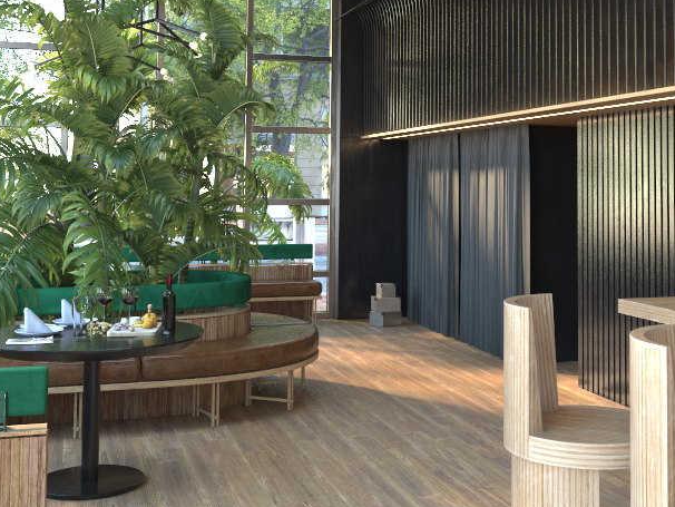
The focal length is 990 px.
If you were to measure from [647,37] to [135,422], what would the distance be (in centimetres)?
394

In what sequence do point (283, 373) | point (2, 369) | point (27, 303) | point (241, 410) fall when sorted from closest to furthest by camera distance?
point (2, 369) → point (27, 303) → point (241, 410) → point (283, 373)

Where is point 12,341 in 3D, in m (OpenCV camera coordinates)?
(-1.52, 0.40, 4.86)

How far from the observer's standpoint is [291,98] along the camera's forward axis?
11156 millimetres

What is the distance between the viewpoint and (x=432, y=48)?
353 inches

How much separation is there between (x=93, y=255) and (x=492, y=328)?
13.0ft

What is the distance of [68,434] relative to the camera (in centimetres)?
626

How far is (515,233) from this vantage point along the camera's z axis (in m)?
8.31

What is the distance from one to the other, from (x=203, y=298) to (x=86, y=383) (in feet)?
5.43

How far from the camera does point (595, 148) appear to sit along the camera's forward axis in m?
7.10

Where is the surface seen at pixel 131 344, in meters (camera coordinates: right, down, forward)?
(-0.96, 0.42, 4.81)

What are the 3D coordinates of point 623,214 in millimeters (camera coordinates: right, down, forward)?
(1979, -265, 6758)

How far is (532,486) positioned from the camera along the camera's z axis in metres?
3.25

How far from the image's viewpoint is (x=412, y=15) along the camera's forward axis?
31.2 ft

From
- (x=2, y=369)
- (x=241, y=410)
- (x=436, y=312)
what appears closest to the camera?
(x=2, y=369)

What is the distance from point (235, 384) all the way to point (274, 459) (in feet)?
4.65

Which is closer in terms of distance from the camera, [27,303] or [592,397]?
[27,303]

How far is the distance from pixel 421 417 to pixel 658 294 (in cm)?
173

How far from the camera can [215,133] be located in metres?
7.23

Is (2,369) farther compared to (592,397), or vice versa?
(592,397)

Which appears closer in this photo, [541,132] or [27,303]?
[27,303]

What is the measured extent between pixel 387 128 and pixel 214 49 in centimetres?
335

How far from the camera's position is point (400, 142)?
37.0 feet
